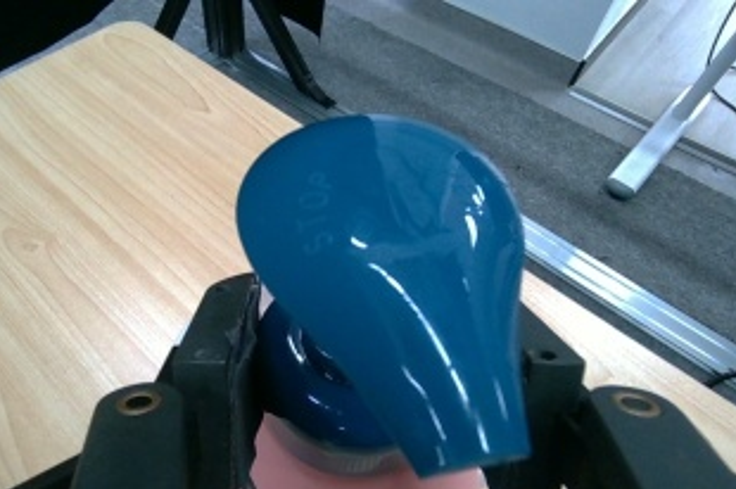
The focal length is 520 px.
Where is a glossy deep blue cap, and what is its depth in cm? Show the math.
Location: (381, 221)
Edge pixels: (331, 355), (513, 207)
Apparent span = sqrt((513 - 331)^2 + (355 - 207)^2) = 235 px
Actual span ≈ 3.2 cm
Distance from the camera = focal length * actual span / apparent span = 520 * 3.2 / 235 = 7.1 cm
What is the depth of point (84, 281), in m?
0.31
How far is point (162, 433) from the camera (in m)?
0.06
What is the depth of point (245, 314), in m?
0.09
